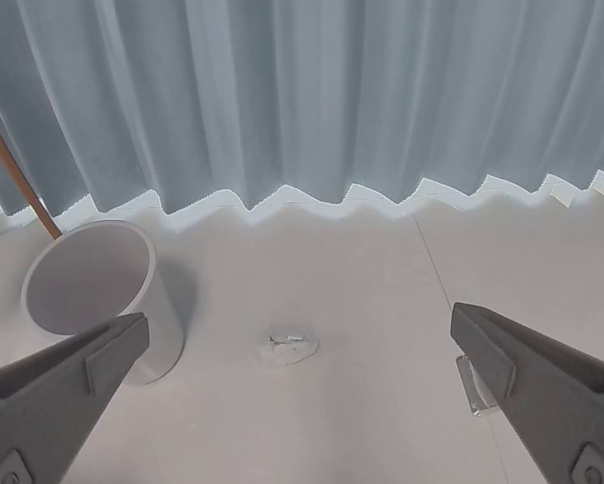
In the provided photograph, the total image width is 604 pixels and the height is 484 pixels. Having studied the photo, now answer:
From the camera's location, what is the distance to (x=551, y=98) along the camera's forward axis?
608mm

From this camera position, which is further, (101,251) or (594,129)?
(594,129)

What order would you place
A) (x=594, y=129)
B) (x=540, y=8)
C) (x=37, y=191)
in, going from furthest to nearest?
1. (x=37, y=191)
2. (x=594, y=129)
3. (x=540, y=8)

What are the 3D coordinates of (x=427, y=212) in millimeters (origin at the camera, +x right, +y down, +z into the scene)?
(326, -68, 831)

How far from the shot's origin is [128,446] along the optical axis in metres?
0.507

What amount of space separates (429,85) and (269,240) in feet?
1.656

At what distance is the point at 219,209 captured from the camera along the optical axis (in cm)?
88.7

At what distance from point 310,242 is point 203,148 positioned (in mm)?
349

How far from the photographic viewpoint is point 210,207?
0.892 meters

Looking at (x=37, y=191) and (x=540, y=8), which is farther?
(x=37, y=191)

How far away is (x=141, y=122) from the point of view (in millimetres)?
629

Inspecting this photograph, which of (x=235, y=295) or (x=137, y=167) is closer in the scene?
(x=235, y=295)

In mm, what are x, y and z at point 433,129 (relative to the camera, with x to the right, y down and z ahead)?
(302, -245, 690)

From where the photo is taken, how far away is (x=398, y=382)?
570mm

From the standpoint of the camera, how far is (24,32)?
0.519 m

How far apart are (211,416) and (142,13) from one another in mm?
739

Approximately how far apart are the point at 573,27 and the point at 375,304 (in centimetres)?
73.0

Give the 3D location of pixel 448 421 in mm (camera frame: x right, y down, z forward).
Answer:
(237, 308, 513)

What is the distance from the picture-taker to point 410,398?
0.549 m

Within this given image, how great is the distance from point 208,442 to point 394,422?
301mm

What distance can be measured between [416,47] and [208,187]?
0.613 meters

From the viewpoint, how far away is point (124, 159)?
2.568 feet

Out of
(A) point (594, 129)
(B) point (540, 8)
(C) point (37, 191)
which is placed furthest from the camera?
(C) point (37, 191)
